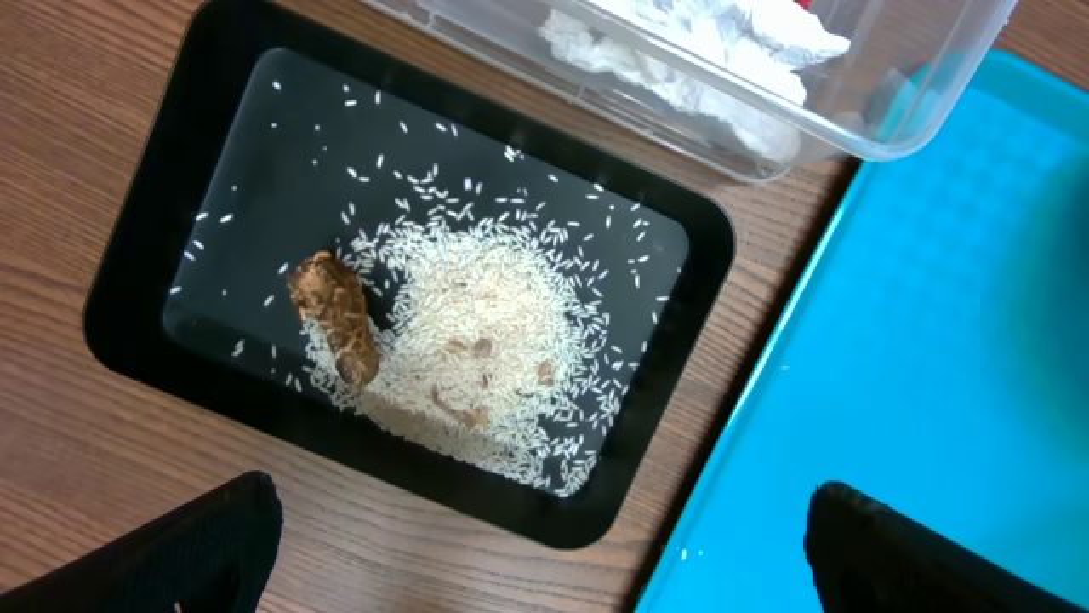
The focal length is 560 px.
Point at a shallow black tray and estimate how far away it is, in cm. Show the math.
Pixel: (240, 28)
Edge pixels: (332, 459), (479, 98)
Span in the image = √((479 - 332)² + (459 - 98)²) = 390 px
True span ≈ 19.7 cm
Distance from the camera = focal length × true span / span in the image = 560 × 19.7 / 390 = 28.3 cm
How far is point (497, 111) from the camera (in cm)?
27.2
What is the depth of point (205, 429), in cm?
30.2
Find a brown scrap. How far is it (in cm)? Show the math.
Pixel: (324, 283)
Edge pixels: (306, 260), (375, 375)
Span in the image = √((375 - 306)² + (375 - 260)²) = 134 px
True span ≈ 6.6 cm
Distance from the camera = focal length × true span / span in the image = 560 × 6.6 / 134 = 27.6 cm
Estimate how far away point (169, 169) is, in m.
0.262
